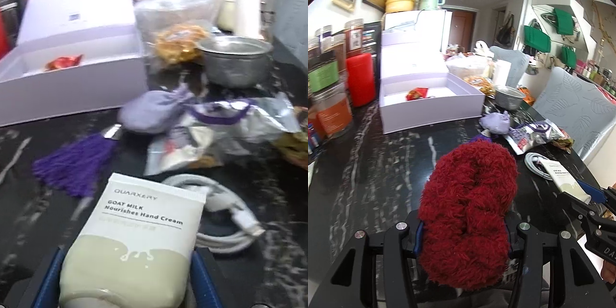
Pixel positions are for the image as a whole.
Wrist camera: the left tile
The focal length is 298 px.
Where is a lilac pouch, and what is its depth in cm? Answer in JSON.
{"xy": [151, 111], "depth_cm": 26.4}
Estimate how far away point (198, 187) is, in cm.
20.6
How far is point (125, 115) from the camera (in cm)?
27.7
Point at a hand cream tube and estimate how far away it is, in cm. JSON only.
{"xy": [135, 256], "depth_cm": 11.0}
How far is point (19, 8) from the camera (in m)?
0.53
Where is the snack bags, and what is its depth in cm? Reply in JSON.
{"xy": [236, 130], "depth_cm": 20.6}
